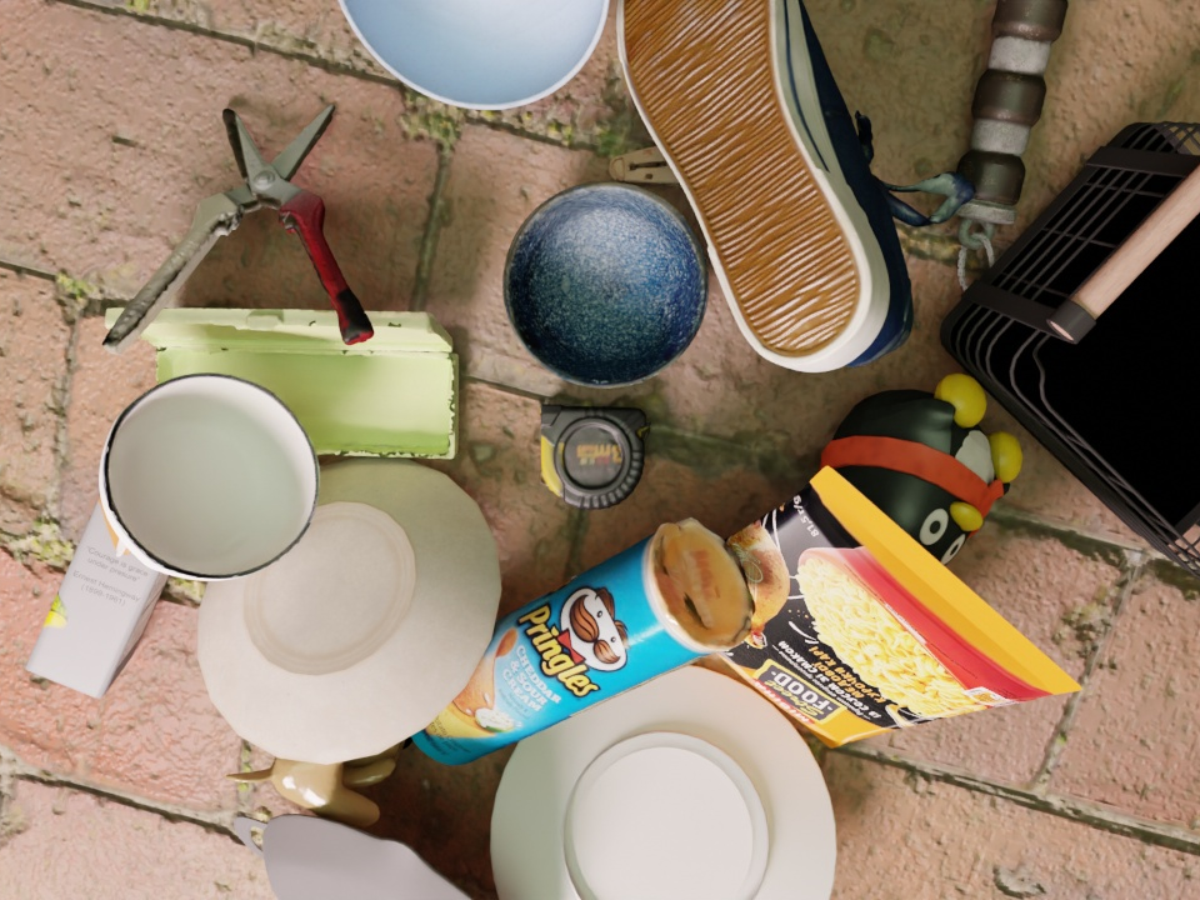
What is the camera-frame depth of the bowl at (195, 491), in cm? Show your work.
Edges: (98, 477), (319, 477)
True size parallel to the image plane ~ 12.4 cm
Apparent size = 319 - 98 = 221 px
Focal length ~ 1150 px
Distance from the camera = focal length * true size / apparent size = 1150 * 12.4 / 221 = 64.5 cm
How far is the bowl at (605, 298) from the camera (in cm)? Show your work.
Edges: (503, 285), (708, 285)
True size parallel to the image plane ~ 11.8 cm
Apparent size = 708 - 503 = 205 px
Distance from the camera = focal length * true size / apparent size = 1150 * 11.8 / 205 = 66.2 cm
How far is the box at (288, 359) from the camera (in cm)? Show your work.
Edges: (156, 379), (458, 385)
True size parallel to the image plane ~ 18.0 cm
Apparent size = sqrt((458 - 156)**2 + (385 - 379)**2) = 302 px
Distance from the camera = focal length * true size / apparent size = 1150 * 18.0 / 302 = 68.5 cm
